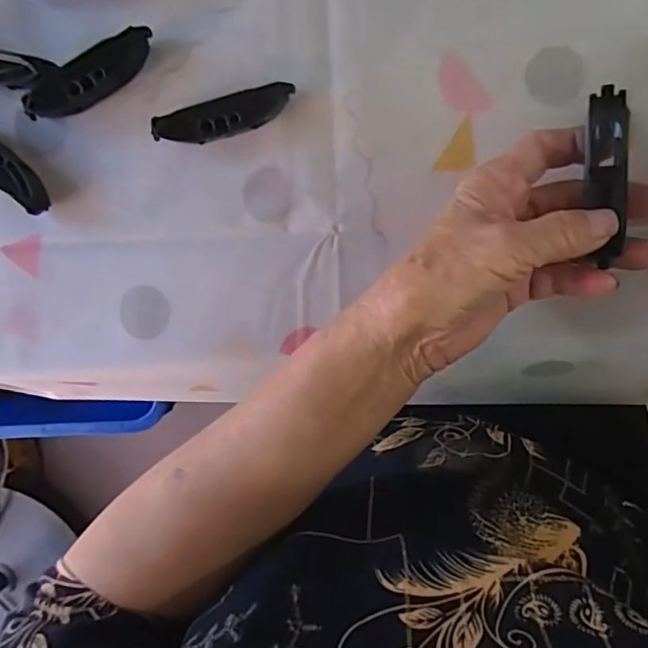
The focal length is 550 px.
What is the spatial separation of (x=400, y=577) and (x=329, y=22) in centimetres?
29.5

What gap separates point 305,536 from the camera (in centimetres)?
27.9

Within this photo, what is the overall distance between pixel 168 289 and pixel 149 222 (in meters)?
0.04

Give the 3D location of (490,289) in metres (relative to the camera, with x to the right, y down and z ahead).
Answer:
(0.074, -0.015, 0.232)

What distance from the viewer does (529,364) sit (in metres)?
0.32

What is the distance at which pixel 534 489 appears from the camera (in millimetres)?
341

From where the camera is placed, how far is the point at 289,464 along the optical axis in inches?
10.42

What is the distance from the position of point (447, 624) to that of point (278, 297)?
0.19 metres

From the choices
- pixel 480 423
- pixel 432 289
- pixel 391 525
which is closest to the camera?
pixel 432 289

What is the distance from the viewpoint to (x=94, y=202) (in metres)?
0.34

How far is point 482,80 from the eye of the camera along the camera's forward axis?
0.30 m

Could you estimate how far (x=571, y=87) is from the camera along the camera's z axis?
28.9cm

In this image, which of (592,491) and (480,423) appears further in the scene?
(480,423)

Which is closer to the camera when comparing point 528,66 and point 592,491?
point 528,66

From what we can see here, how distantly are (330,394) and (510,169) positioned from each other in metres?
0.14

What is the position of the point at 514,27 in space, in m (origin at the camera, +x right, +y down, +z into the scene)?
(0.106, -0.163, 0.292)

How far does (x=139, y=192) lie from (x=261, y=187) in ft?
0.24

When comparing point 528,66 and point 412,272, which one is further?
point 528,66

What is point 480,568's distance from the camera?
25.8cm

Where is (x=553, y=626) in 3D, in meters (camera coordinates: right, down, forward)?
(0.104, 0.135, 0.234)

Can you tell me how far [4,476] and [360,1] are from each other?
0.95 metres

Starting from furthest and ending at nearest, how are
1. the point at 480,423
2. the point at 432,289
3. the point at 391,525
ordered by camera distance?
the point at 480,423 > the point at 391,525 > the point at 432,289

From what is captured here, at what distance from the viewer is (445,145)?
30.5 cm
